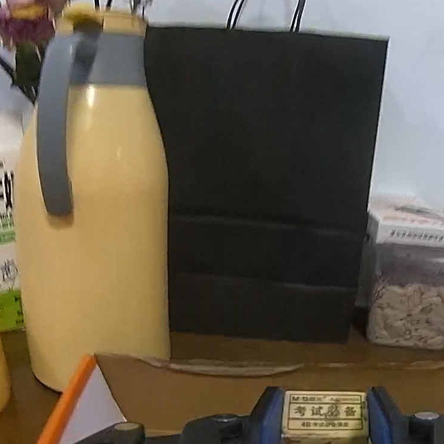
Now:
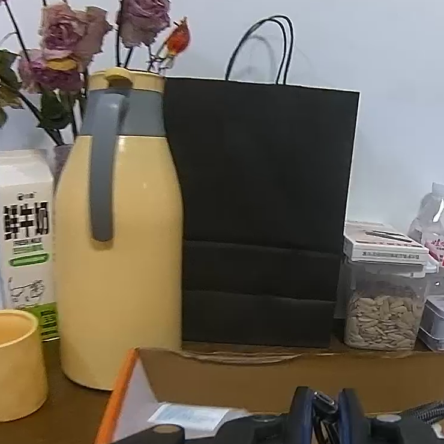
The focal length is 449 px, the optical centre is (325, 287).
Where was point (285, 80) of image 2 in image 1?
[298, 27]
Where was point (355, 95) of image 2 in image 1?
[382, 44]
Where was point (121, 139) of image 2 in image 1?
[89, 90]
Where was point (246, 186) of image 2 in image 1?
[250, 150]
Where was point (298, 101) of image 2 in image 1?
[312, 50]
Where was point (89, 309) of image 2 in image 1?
[50, 299]
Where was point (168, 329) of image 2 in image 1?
[150, 319]
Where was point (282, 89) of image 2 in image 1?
[294, 37]
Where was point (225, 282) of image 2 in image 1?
[225, 264]
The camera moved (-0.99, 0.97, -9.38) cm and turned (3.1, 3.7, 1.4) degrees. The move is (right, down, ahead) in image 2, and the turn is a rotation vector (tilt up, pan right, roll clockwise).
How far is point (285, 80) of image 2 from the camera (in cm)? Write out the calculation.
In image 1: (298, 27)
Lens distortion: too large to triangulate
Depth by eye ≈ 58.1 cm
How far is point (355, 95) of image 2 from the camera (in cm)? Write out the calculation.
In image 1: (382, 44)
Lens distortion: too large to triangulate
Depth by eye ≈ 49.4 cm
